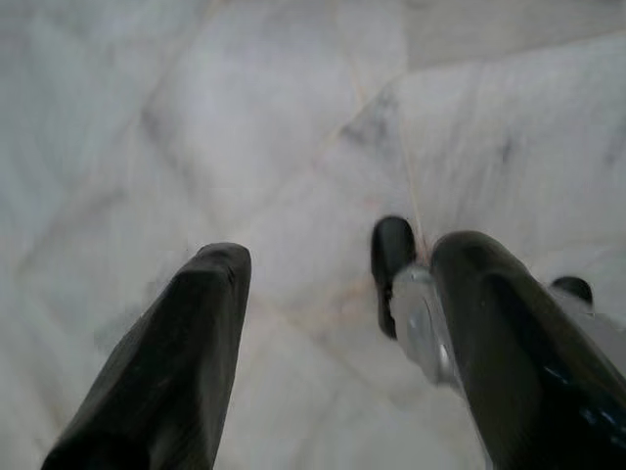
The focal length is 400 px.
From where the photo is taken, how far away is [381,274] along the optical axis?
605 millimetres

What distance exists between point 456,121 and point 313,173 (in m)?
0.240

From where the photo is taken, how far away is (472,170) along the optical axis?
621mm

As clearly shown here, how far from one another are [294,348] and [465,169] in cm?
39.6

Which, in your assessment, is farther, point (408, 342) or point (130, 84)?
point (130, 84)

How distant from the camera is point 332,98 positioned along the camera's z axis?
624 mm

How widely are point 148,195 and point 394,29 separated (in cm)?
48.0

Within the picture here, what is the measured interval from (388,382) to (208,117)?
52.1 centimetres

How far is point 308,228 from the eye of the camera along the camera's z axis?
2.089 ft

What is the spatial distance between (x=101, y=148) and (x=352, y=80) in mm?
428

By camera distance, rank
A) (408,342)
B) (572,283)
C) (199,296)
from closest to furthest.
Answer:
(199,296) → (408,342) → (572,283)

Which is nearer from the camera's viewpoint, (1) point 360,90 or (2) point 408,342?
(2) point 408,342

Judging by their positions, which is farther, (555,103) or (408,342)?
(555,103)

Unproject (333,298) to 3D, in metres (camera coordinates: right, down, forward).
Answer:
(0.031, 0.102, 0.639)

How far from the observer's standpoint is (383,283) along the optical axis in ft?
1.977

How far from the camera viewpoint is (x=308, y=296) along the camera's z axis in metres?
0.640

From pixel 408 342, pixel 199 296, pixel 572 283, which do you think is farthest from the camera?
pixel 572 283

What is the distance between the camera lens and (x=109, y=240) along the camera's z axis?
0.662 m

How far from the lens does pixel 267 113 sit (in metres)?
0.631

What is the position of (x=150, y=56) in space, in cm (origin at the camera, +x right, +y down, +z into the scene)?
(-26.6, -29.1, 63.8)

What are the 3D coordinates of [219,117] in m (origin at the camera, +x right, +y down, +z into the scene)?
(-0.152, -0.191, 0.636)

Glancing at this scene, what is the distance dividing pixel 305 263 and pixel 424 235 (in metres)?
0.196

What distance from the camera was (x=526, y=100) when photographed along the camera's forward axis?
616 mm
